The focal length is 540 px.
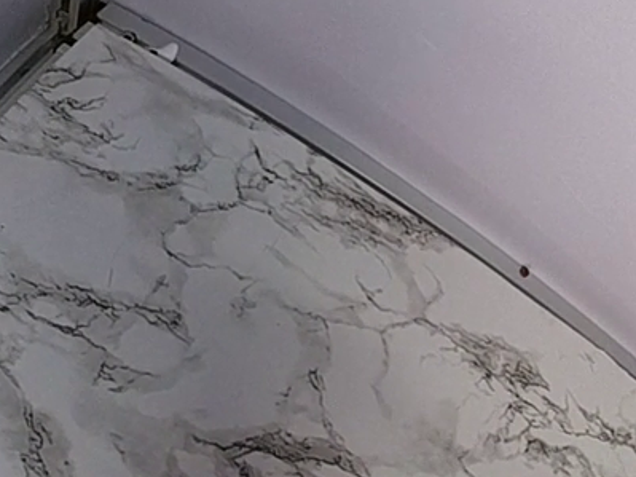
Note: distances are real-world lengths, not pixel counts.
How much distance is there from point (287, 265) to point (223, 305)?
50 mm

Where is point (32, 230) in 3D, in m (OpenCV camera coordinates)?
(-0.160, -0.008, 0.275)

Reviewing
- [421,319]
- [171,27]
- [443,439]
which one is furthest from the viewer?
[171,27]

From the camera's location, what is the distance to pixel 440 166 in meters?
0.405

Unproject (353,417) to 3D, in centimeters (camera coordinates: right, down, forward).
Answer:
(2.1, 10.7, 31.0)

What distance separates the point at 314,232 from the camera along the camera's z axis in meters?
0.353

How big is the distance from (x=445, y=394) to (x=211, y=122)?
0.794 ft

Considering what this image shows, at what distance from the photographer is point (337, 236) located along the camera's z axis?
0.359 metres

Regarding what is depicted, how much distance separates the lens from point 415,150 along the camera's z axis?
40.3 cm

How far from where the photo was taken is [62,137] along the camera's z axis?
0.306 metres

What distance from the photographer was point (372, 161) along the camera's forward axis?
0.405 metres

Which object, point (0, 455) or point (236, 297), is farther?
point (236, 297)

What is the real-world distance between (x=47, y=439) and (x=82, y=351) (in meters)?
0.050

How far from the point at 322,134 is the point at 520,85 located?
5.80 inches

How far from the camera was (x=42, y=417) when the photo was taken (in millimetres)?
238

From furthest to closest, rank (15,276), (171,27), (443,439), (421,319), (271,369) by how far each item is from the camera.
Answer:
1. (171,27)
2. (421,319)
3. (443,439)
4. (271,369)
5. (15,276)

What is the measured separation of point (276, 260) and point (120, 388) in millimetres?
123

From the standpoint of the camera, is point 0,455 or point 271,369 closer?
point 0,455

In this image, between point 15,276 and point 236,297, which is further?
point 236,297

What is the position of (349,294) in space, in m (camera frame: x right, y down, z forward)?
(0.021, 0.036, 0.345)

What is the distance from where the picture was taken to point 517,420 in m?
0.362

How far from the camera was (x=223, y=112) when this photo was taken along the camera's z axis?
36.3 centimetres

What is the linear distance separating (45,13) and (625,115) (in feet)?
1.400
